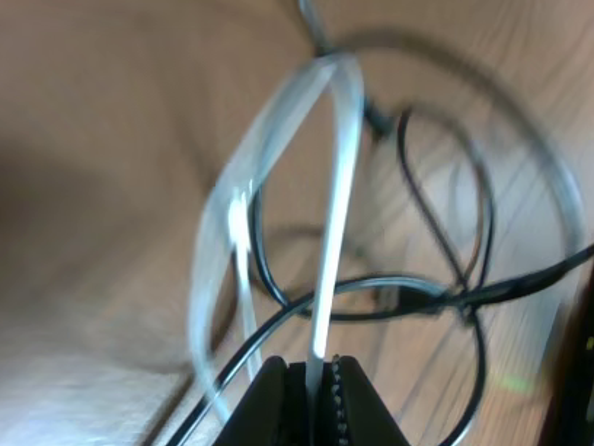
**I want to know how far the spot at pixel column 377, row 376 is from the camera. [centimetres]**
23.1 centimetres

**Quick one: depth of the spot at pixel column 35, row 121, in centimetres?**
14.9 centimetres

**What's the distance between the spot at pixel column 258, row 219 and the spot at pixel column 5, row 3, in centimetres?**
11.2 centimetres

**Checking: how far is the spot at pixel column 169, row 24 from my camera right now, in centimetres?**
18.3 centimetres

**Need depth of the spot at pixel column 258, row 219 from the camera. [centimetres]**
19.8 centimetres

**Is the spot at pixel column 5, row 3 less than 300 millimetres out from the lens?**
yep

